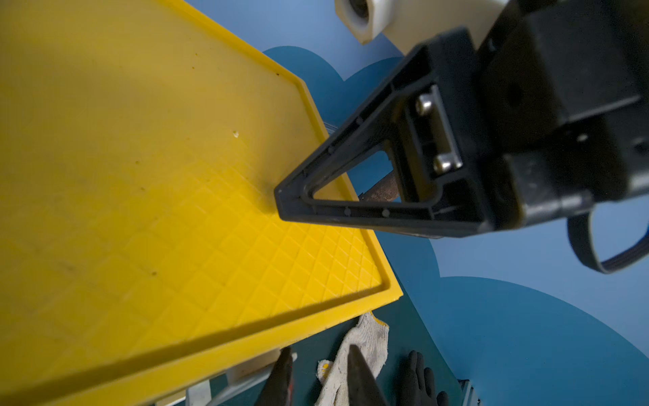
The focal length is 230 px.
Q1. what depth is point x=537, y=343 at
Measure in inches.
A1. Roughly 19.6 in from the viewpoint.

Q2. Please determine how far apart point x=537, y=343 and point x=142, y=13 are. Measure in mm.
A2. Somewhere around 778 mm.

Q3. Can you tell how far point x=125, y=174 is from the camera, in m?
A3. 0.085 m, roughly.

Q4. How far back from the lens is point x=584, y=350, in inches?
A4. It's 17.9 in away.

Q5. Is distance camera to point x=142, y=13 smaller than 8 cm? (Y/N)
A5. N

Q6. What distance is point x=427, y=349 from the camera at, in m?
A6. Roughly 0.510 m.

